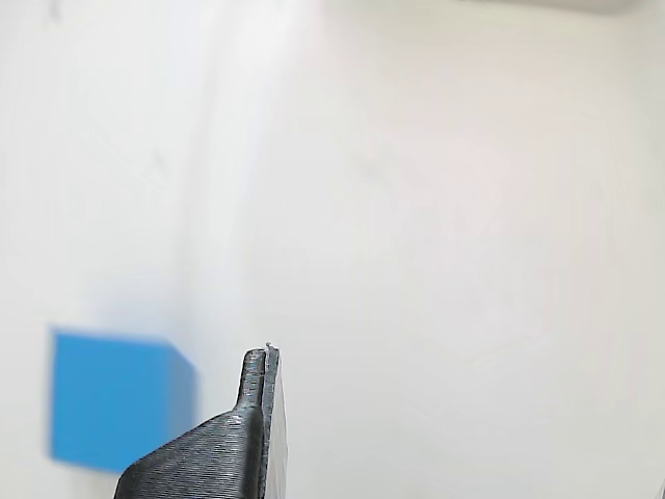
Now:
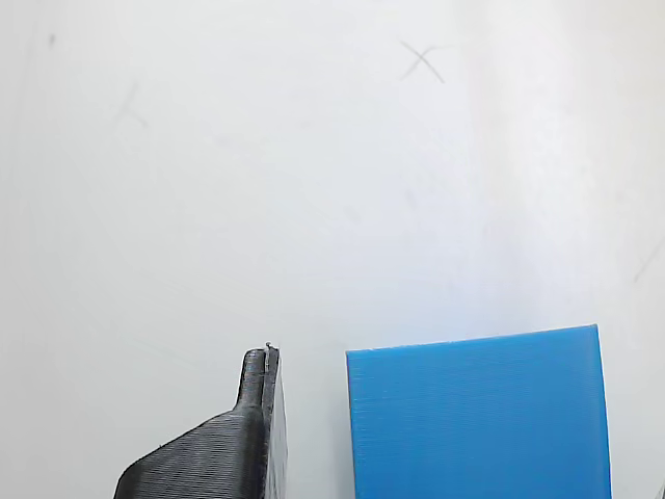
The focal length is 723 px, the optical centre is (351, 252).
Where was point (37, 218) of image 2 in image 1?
out of view
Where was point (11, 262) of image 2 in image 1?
out of view
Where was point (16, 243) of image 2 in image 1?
out of view
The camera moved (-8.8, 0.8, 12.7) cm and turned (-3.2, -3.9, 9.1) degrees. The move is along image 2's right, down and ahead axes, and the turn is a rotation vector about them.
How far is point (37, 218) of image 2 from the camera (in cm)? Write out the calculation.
Same point in image 1: out of view, so can't triangulate
Depth by eye: about 24.9 cm
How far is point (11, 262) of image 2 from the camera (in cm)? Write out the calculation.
Same point in image 1: out of view, so can't triangulate
Depth by eye: about 24.5 cm
